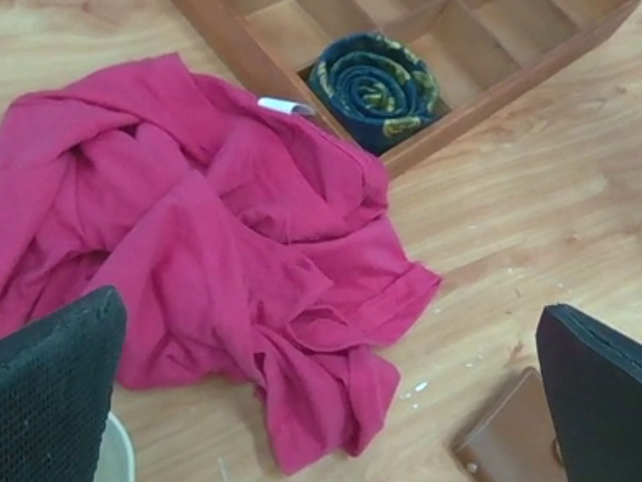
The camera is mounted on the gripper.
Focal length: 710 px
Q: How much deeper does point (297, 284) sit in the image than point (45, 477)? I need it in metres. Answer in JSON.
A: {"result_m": 0.29}
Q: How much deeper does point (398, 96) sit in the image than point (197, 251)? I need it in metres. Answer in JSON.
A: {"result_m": 0.12}
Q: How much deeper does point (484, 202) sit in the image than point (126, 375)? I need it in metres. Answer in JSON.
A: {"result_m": 0.16}
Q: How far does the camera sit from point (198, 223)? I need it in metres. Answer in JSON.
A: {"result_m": 0.37}
